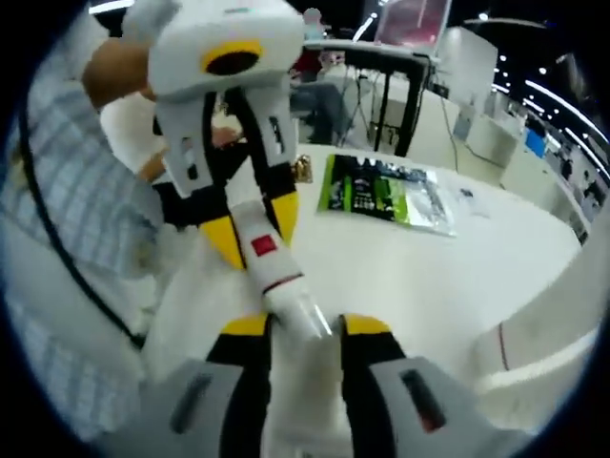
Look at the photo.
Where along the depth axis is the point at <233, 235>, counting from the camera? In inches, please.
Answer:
5 inches, roughly.
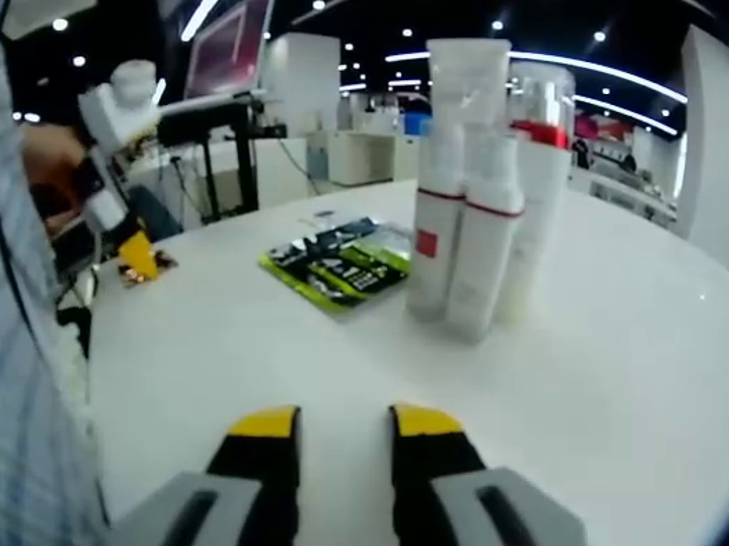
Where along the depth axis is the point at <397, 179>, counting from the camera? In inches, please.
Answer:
115 inches, roughly.
